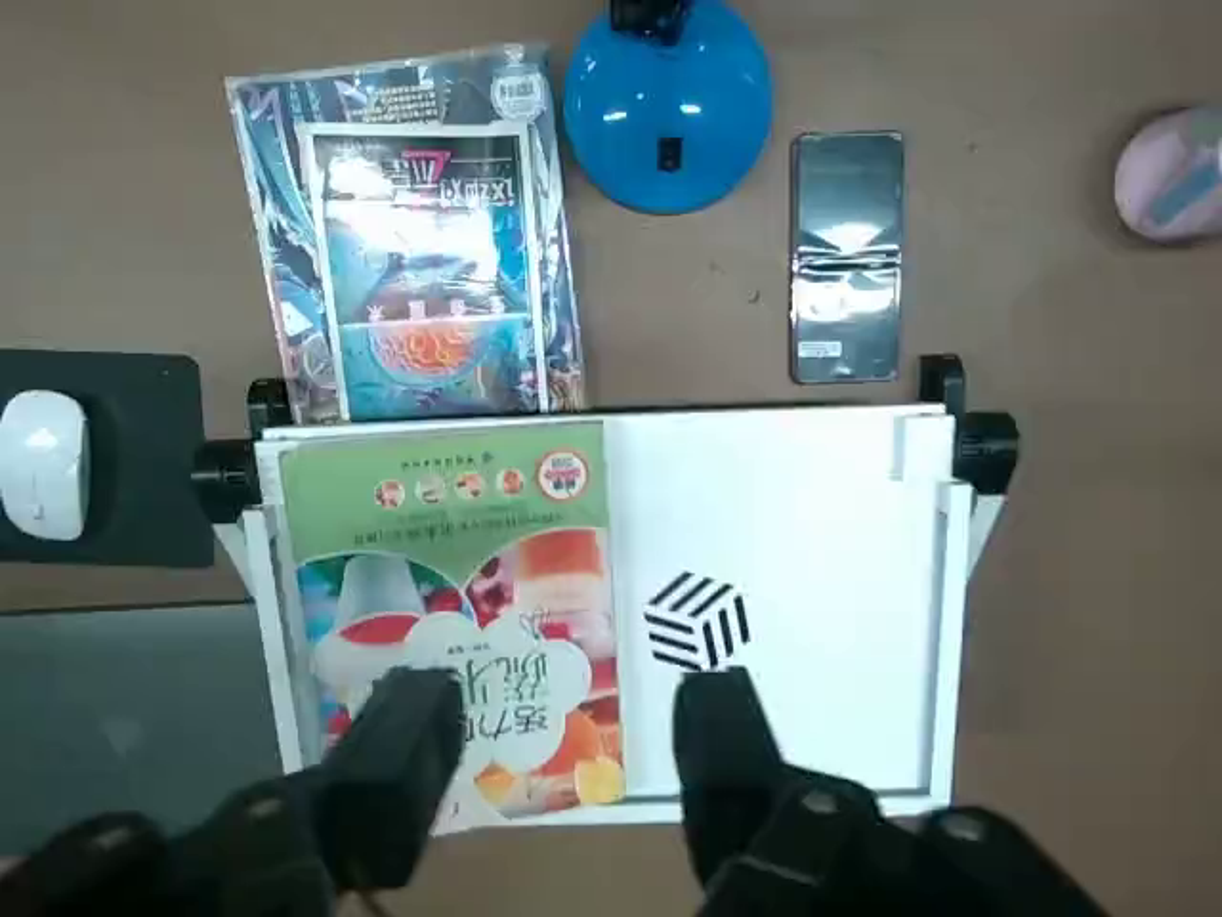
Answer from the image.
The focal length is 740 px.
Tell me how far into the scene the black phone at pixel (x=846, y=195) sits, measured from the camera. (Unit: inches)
19.7
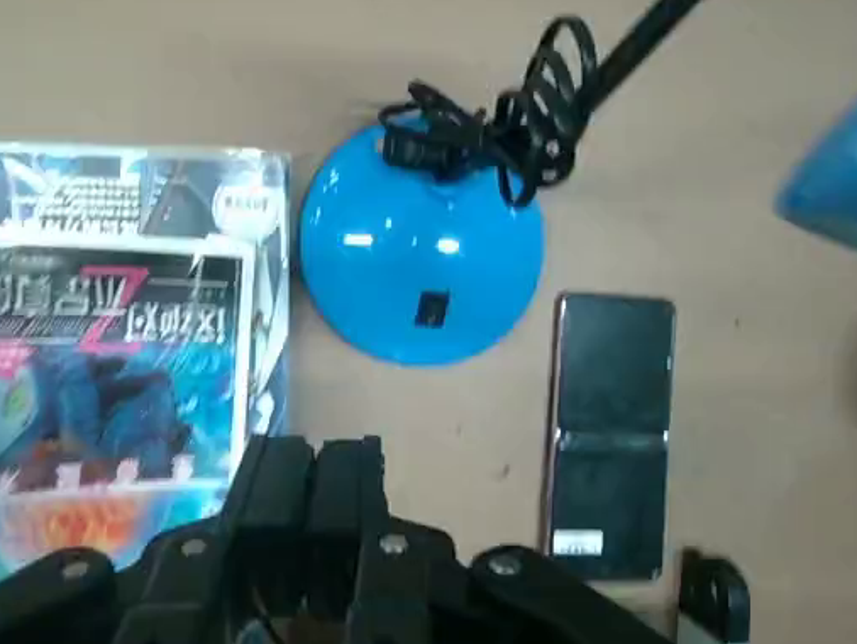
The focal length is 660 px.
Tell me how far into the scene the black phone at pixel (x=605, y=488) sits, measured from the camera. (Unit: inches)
15.0
